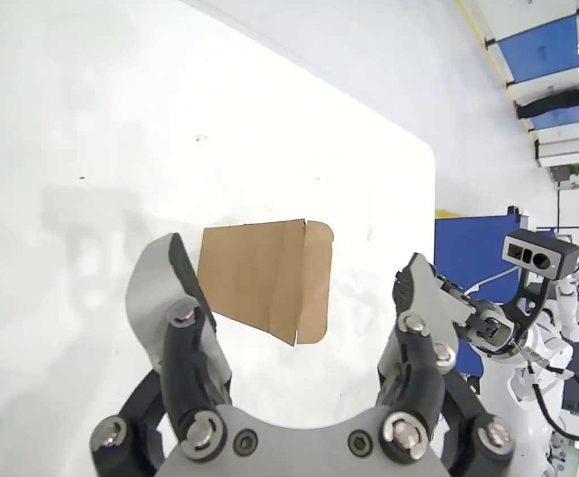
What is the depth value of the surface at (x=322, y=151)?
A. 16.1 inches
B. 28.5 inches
A. 16.1 inches

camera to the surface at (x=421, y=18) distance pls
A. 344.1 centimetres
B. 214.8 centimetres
B. 214.8 centimetres

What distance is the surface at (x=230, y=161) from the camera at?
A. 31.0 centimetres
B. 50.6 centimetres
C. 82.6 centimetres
A. 31.0 centimetres

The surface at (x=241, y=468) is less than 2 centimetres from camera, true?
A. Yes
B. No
B. No

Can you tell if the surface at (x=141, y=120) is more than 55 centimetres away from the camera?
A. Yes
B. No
B. No

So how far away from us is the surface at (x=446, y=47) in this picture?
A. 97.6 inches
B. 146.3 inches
A. 97.6 inches

